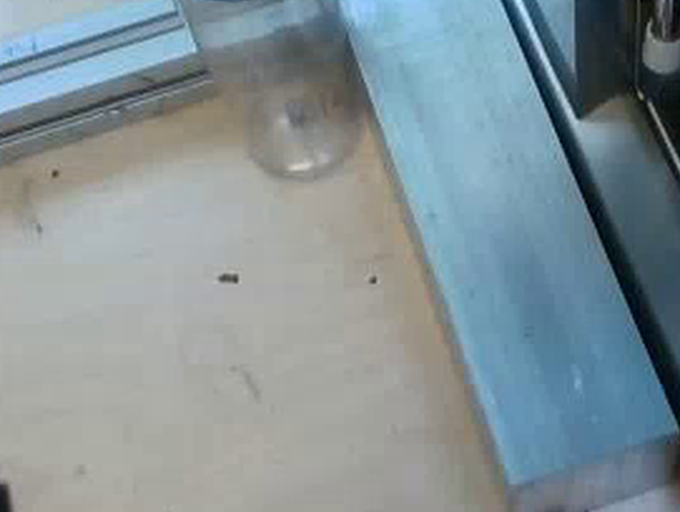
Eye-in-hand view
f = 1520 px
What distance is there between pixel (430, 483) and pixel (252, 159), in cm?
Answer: 13.5 centimeters.
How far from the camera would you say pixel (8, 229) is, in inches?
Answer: 21.2 inches.
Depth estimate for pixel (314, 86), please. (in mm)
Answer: 483 millimeters.
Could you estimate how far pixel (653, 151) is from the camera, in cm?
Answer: 45.3 centimeters.
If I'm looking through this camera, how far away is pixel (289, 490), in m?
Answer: 0.483 meters.
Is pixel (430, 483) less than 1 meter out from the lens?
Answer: Yes.
